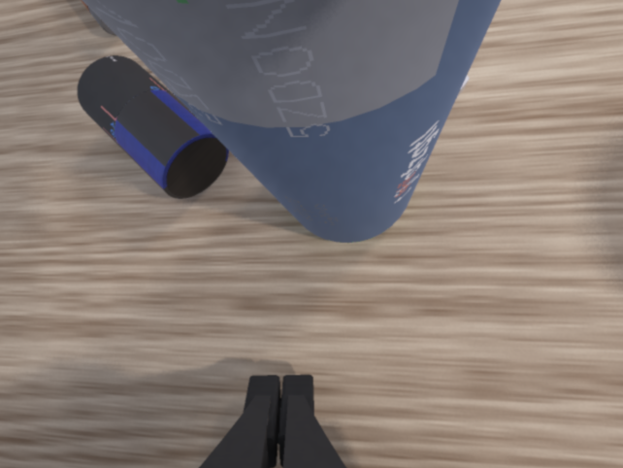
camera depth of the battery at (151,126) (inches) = 4.9
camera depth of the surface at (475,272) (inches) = 5.0
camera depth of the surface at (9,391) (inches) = 5.9
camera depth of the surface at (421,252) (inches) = 5.2
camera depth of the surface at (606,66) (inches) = 5.2
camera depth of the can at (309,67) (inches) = 1.1
